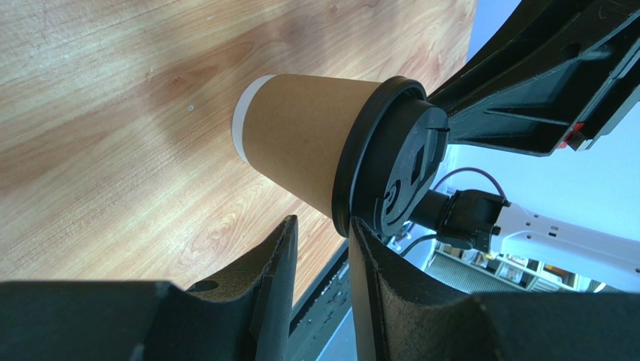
Is the spot at 418,270 nearer the camera than the lid at 391,158, or is it the reverse?
The spot at 418,270.
What's the camera's distance to the spot at 347,74? No need to be exact.
0.28 m.
Depth to the spot at 185,86, please. No need to be exact.
0.16 m.
Work out how far the spot at 266,328 is from the camera's viewpoint. No need to be exact.
0.07 m.
What's the distance from my viewpoint to the spot at 163,324? No need to be exact.
0.03 m.
How far do you reckon the lid at 391,158 is from the spot at 418,270? No need to be exact.
0.06 m.
